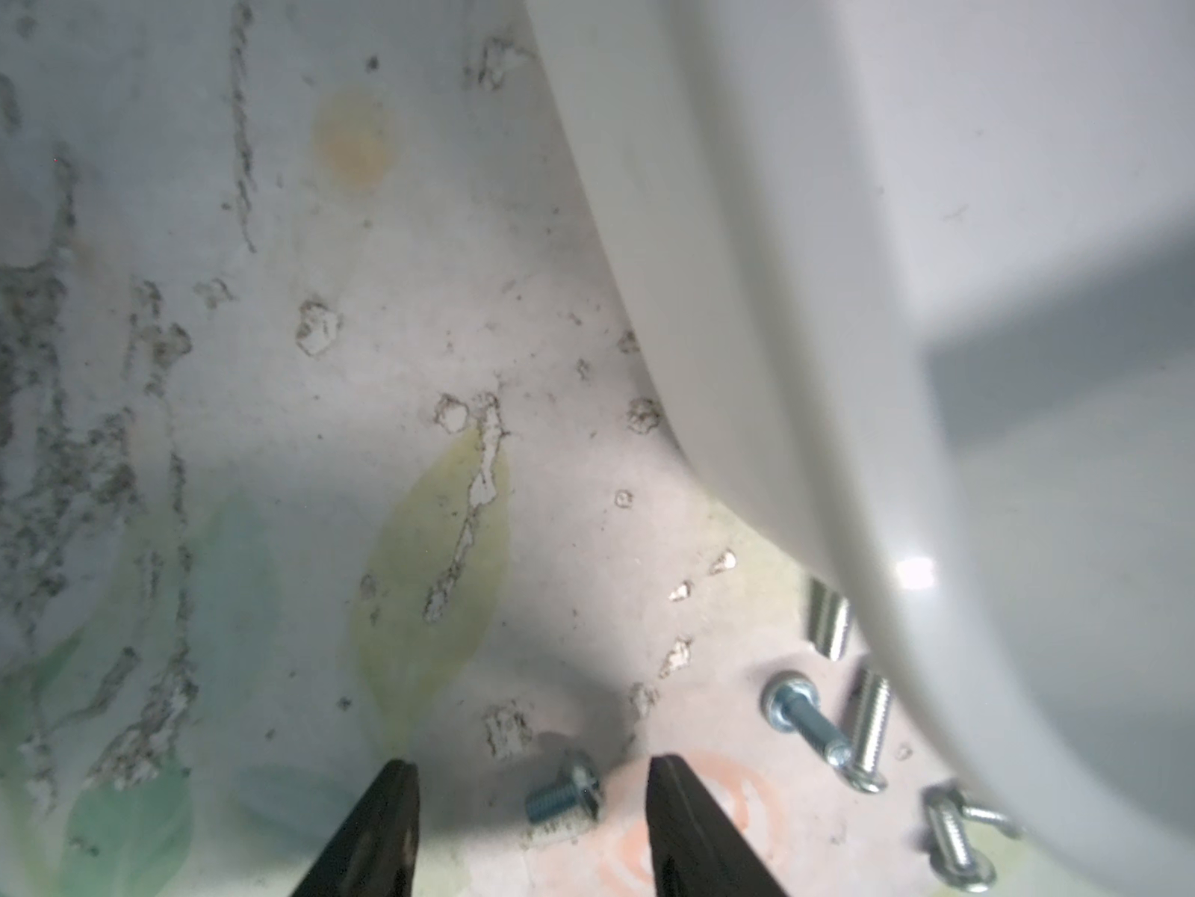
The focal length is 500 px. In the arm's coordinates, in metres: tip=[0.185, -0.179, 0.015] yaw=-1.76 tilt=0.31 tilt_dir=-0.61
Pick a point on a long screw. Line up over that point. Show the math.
Long screw: pixel (792, 696)
Going straight down, the gripper lands at: (533, 739)
Error right in the picture ~ 0.054 m
Error up in the picture ~ 0.005 m
Picture right, in the arm's axes = (cos(yaw), sin(yaw)) = (cos(-1.76), sin(-1.76)) = (-0.188, -0.982)
Picture up, in the arm's axes = (-sin(yaw), cos(yaw)) = (0.982, -0.188)
Move = error right * picture right + error up * picture up = 0.054 * (-0.188, -0.982) + 0.005 * (0.982, -0.188) = (-0.005, -0.054) m
Target = tip + move = (0.185, -0.179) + (-0.005, -0.054) = (0.180, -0.233) m
Length of the move = sqrt((-0.005)**2 + (-0.054)**2) = 0.054 m
Lined up before the move (within 0.02 m)? 0.054 >= 0.02, so no
